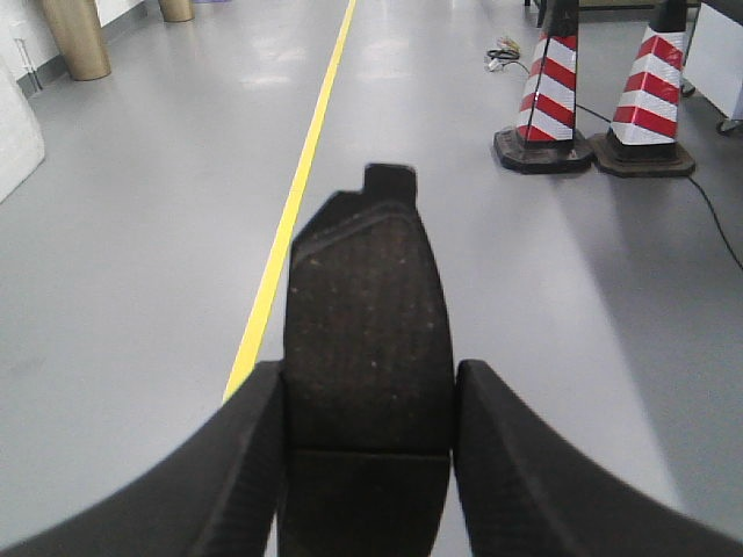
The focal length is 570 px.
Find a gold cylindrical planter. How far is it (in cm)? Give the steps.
Pixel: (73, 20)
Edges: (56, 42), (100, 32)
Apparent size = √((100 - 56)² + (42 - 32)²) = 45 px
True size ≈ 24.6 cm
Depth = focal length × true size / apparent size = 570 × 24.6 / 45 = 311.6 cm
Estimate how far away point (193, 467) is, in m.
0.078
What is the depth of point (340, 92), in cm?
311.4
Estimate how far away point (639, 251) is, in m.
1.849
